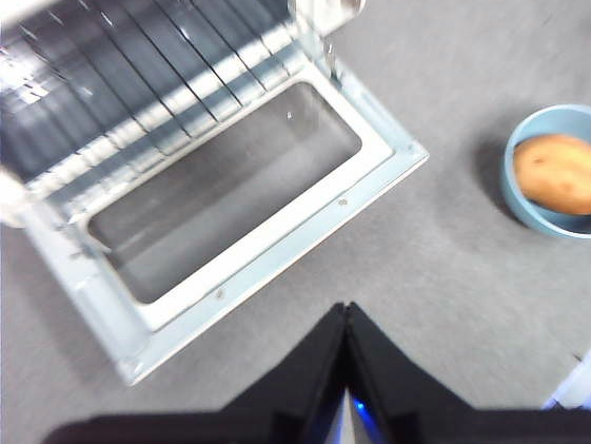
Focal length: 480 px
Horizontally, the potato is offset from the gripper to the right.
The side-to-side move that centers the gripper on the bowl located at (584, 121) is 8.3 in right.
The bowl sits 16.9 in from the camera.
